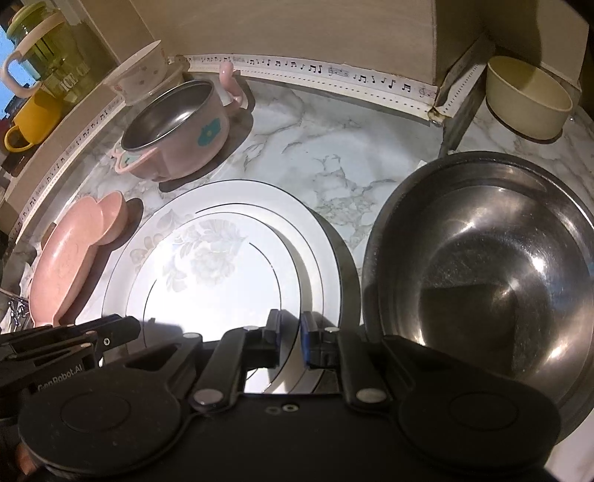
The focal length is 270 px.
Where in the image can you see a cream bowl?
[526, 99]

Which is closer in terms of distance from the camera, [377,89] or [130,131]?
[377,89]

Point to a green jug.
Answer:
[49,55]

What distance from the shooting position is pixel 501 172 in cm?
14.7

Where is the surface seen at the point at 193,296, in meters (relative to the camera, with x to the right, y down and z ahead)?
(-0.071, 0.032, 0.191)

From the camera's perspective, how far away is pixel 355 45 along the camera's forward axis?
6.95 inches

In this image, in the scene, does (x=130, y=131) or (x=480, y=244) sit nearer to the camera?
(x=480, y=244)

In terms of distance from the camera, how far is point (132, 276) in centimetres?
22.2

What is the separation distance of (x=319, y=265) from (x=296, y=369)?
6.0 cm

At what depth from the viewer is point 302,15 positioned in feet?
0.578

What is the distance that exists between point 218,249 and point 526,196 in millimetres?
232

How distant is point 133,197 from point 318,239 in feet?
0.923

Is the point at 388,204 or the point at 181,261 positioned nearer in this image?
the point at 388,204

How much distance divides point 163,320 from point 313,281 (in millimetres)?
119

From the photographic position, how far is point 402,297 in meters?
0.157

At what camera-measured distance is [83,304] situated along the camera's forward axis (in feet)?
0.872

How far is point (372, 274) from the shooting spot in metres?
0.138

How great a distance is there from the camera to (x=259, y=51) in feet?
0.836

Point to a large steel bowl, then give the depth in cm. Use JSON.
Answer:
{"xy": [490, 267], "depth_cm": 16.7}

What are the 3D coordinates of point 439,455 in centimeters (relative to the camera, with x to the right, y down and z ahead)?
(2.7, 3.7, 3.5)
